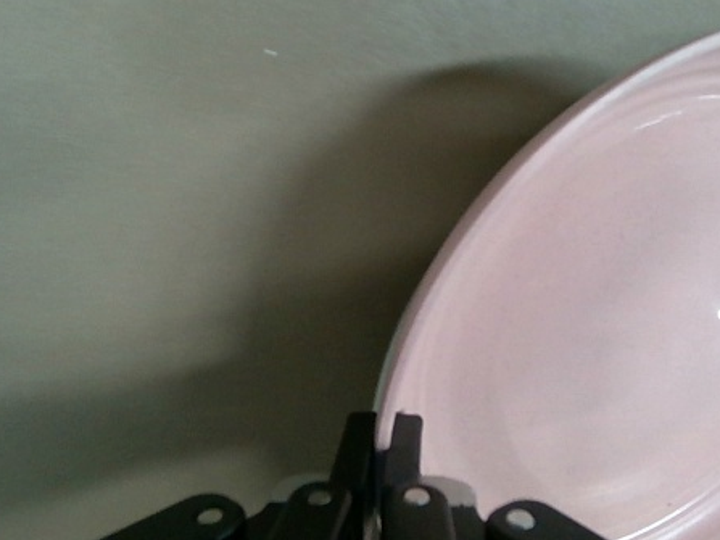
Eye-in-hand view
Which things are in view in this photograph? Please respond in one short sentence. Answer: A pale pink dish and a black gripper are in view over a plain surface.
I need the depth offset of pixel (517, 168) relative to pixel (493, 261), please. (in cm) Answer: approximately -3.0 cm
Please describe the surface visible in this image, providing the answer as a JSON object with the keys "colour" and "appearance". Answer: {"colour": "greyish green", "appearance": "plain and mostly smooth, with a dark shadow across it"}
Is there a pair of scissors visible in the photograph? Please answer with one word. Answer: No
